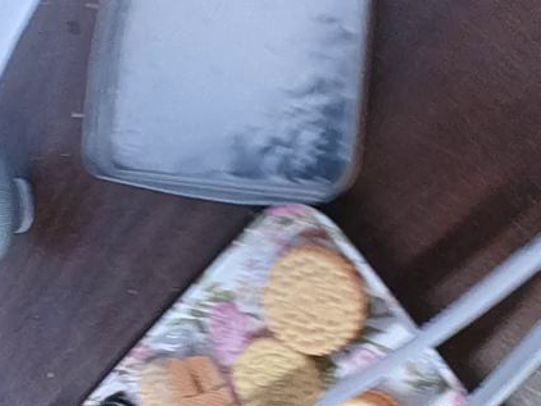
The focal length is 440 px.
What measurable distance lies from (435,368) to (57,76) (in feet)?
1.103

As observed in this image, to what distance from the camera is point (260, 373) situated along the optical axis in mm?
201

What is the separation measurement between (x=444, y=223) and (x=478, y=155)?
3.1 centimetres

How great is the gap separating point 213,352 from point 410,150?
0.469 ft

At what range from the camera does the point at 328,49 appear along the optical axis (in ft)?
0.623

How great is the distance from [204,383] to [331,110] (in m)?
0.155

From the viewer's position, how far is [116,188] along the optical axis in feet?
0.893

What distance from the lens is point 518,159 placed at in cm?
15.0

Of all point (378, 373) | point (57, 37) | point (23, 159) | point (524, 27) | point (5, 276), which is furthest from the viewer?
point (5, 276)

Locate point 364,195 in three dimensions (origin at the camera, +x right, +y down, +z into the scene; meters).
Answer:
(0.040, -0.003, 0.184)

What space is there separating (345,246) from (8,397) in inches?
17.40

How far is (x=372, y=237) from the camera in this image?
0.600 ft

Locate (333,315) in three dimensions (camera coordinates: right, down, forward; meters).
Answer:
(0.026, 0.047, 0.177)

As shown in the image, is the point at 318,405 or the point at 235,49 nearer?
the point at 318,405

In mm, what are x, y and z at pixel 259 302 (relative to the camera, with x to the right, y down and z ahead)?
(-6, 49, 211)

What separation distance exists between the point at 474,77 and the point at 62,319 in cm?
32.9

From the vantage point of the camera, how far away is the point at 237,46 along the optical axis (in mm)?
217

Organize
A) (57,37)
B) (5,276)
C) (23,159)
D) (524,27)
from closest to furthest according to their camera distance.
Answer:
(524,27)
(57,37)
(23,159)
(5,276)

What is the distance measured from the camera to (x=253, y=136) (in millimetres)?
212

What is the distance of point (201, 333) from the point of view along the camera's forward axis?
22.6 centimetres

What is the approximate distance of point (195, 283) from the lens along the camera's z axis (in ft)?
0.775

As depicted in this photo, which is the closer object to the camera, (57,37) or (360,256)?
(360,256)

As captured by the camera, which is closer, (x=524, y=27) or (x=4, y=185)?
(x=524, y=27)
